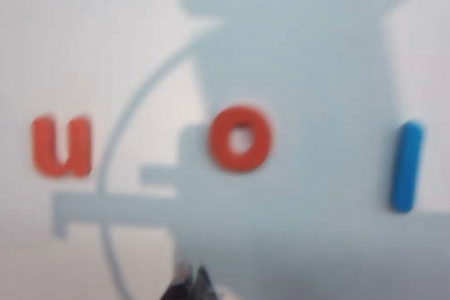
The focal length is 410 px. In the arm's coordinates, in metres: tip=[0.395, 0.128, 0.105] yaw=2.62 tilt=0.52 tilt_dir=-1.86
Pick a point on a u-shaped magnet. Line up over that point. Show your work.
U-shaped magnet: at (44, 148)
Spot straight below the gripper: (234, 199)
Gap right in the image ~ -0.075 m
Gap up in the image ~ 0.019 m
Image right, in the arm's axes = (cos(yaw), sin(yaw)) = (cos(2.62), sin(2.62)) = (-0.867, 0.498)
Image up, in the arm's axes = (-sin(yaw), cos(yaw)) = (-0.498, -0.867)
Move = gap right * image right + gap up * image up = -0.075 * (-0.867, 0.498) + 0.019 * (-0.498, -0.867) = (0.056, -0.054) m
New position = tip + move = (0.395, 0.128) + (0.056, -0.054) = (0.451, 0.074) m
Length of the move = sqrt(0.056**2 + (-0.054)**2) = 0.078 m
Lined up to begin with (within 0.02 m)? 0.078 >= 0.02, so no
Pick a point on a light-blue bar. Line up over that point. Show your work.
Light-blue bar: at (406, 166)
Spot straight below the gripper: (234, 199)
Gap right in the image ~ 0.064 m
Gap up in the image ~ 0.017 m
Image right, in the arm's axes = (cos(yaw), sin(yaw)) = (cos(2.62), sin(2.62)) = (-0.867, 0.498)
Image up, in the arm's axes = (-sin(yaw), cos(yaw)) = (-0.498, -0.867)
Move = gap right * image right + gap up * image up = 0.064 * (-0.867, 0.498) + 0.017 * (-0.498, -0.867) = (-0.064, 0.017) m
New position = tip + move = (0.395, 0.128) + (-0.064, 0.017) = (0.331, 0.145) m
Length of the move = sqrt((-0.064)**2 + 0.017**2) = 0.066 m
Lined up to begin with (within 0.02 m)? 0.066 >= 0.02, so no
